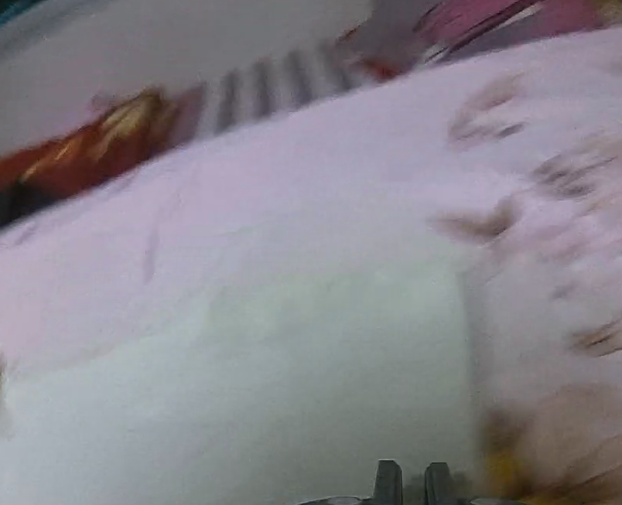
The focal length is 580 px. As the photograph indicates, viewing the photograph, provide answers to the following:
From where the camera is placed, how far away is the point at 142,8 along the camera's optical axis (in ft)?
5.507

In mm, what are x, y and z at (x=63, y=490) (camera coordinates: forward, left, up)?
(221, 112, -98)

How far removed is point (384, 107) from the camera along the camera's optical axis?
0.426 metres

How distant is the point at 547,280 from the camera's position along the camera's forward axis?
0.235 metres

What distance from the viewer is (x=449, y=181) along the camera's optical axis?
32.2 centimetres

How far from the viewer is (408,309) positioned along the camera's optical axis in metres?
0.245

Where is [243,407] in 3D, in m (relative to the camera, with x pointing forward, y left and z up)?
(0.228, 0.029, -0.062)

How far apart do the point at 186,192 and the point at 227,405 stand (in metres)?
0.216

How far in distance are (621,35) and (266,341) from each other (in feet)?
1.371

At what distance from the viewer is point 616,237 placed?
24.1 cm

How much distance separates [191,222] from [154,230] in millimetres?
29

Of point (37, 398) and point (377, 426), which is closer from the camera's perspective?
point (377, 426)

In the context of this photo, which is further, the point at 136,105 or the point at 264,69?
the point at 264,69

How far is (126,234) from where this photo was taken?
39.3 cm

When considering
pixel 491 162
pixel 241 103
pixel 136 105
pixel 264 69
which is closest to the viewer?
pixel 491 162

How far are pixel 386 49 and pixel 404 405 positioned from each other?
1.302 meters

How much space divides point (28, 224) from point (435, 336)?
422 mm

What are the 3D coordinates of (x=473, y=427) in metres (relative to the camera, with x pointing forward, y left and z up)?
(0.187, -0.056, -0.060)

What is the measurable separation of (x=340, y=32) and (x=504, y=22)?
0.756 metres

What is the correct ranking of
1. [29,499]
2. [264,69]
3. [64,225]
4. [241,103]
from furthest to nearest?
[264,69], [241,103], [64,225], [29,499]

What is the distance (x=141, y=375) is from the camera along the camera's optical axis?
0.871 ft

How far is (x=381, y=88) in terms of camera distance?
456mm

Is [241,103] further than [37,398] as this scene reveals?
Yes
